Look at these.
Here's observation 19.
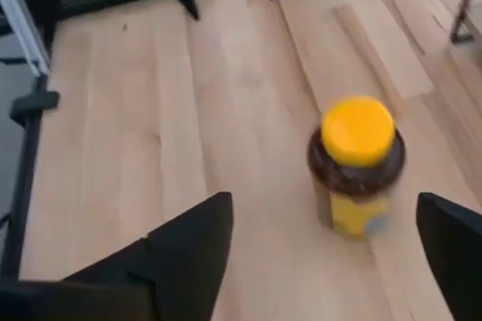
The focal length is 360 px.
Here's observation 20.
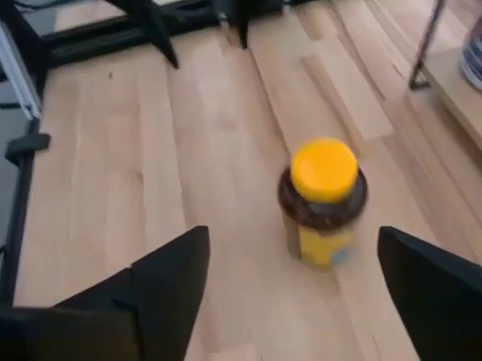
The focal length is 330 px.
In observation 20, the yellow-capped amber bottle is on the right.
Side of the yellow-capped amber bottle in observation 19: right.
